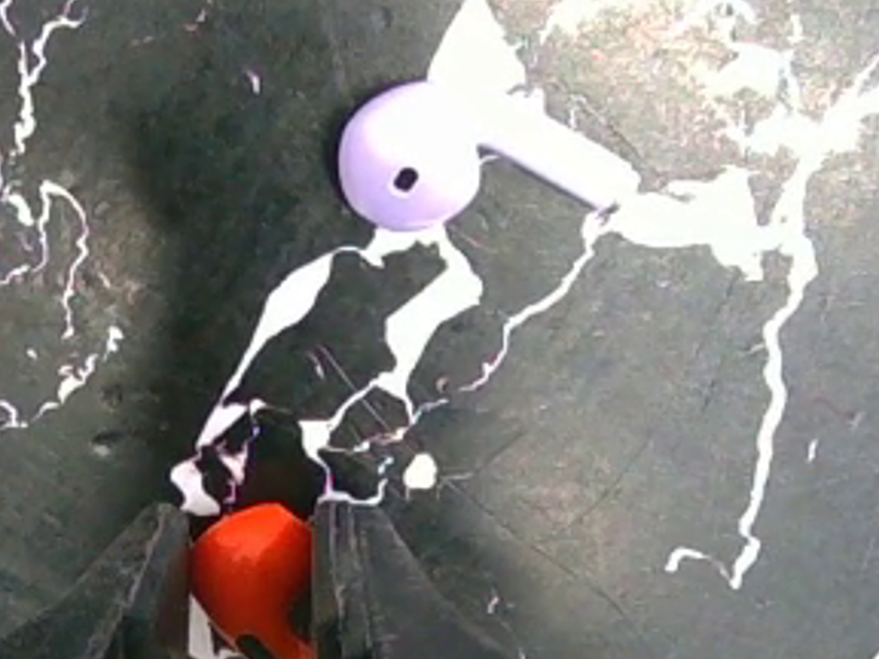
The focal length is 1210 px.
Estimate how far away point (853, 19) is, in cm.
13.2
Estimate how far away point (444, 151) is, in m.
0.13
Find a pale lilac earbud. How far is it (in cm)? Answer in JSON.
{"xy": [410, 157], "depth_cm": 12.8}
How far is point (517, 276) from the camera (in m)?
0.14
